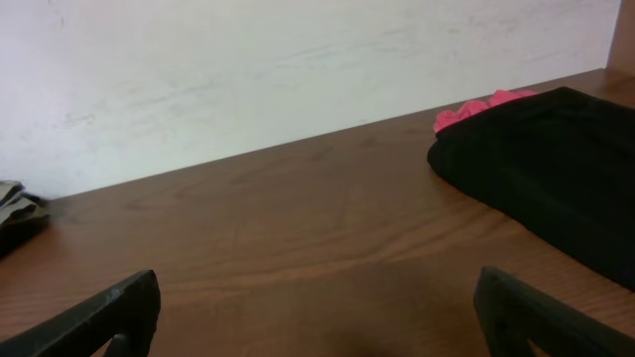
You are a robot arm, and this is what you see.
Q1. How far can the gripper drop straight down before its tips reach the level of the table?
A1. The tips are 16.9 cm up.

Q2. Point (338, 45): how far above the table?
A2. It's 15.0 cm up.

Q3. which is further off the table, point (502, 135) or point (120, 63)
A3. Point (120, 63) is higher.

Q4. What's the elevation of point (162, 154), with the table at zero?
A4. It's 3.7 cm up.

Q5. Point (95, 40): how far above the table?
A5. Its height is 24.6 cm.

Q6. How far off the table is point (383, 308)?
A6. It's 0.0 cm up.

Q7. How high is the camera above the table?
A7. It's 24.6 cm up.

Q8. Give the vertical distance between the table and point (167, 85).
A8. It's 15.5 cm up.

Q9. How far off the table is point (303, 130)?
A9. Its height is 1.9 cm.

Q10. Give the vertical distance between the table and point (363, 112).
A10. Its height is 2.5 cm.

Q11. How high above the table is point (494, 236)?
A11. Its height is 0.0 cm.

